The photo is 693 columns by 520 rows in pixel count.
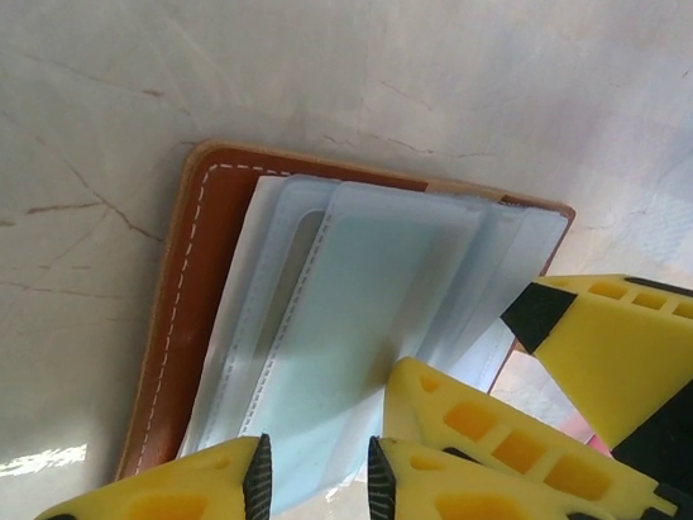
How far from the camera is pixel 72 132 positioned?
0.064m

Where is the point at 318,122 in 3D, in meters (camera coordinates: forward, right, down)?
(0.091, -0.005, -0.025)

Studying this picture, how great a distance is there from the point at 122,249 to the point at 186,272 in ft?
0.035

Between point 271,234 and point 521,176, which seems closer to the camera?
point 271,234

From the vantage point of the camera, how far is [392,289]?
4.56 inches

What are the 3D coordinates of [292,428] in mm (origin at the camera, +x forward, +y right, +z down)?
(115, -13, 40)

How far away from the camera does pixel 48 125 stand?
62mm

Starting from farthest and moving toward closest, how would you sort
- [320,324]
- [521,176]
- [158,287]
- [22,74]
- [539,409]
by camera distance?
[539,409] → [521,176] → [320,324] → [158,287] → [22,74]

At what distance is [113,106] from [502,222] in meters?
0.102

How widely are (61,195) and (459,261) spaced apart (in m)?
0.094

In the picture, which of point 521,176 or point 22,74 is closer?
point 22,74

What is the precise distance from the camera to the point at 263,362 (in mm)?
98

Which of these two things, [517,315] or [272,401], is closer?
[272,401]

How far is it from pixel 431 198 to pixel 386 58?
0.105 ft

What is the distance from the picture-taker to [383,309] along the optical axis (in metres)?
0.117

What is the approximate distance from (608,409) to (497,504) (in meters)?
0.113

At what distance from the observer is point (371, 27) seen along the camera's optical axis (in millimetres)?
89

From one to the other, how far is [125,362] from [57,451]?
0.021 m

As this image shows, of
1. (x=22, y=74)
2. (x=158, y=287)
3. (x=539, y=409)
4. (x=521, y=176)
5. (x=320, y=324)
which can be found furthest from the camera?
(x=539, y=409)

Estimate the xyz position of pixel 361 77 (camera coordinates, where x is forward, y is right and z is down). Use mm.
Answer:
(93, 3, -34)

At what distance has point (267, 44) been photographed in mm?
77

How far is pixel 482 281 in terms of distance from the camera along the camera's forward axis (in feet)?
0.475

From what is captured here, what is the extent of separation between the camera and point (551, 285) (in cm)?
16.8
